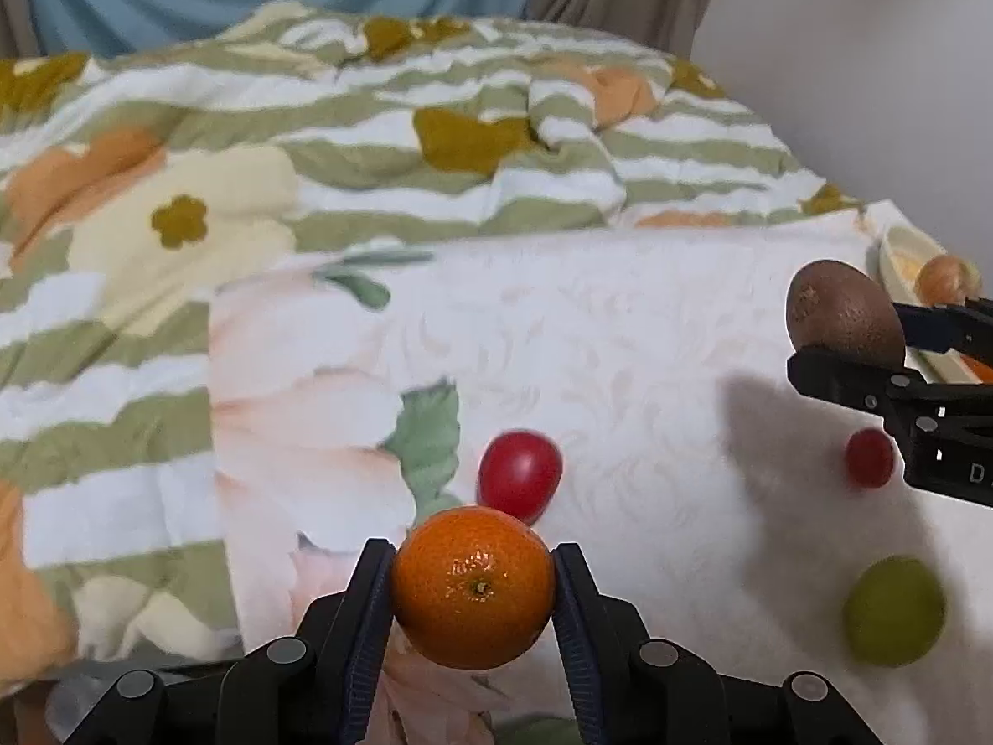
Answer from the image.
The mandarin located at (x=475, y=586) is roughly 34 mm across.
The distance between the lens and the mandarin located at (x=475, y=586) is 99 mm.
From where the picture was taken, the green fruit located at (x=894, y=613) is about 152 mm away.
